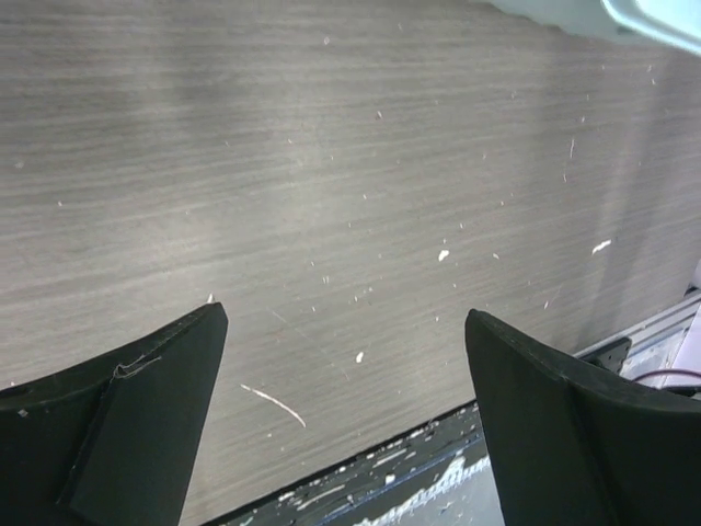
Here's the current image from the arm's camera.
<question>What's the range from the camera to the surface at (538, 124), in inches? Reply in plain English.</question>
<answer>The camera is 13.4 inches from the surface at (538, 124).</answer>
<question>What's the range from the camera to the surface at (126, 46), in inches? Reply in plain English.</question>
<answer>The camera is 7.4 inches from the surface at (126, 46).</answer>
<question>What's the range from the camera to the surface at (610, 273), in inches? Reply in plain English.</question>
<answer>The camera is 19.8 inches from the surface at (610, 273).</answer>
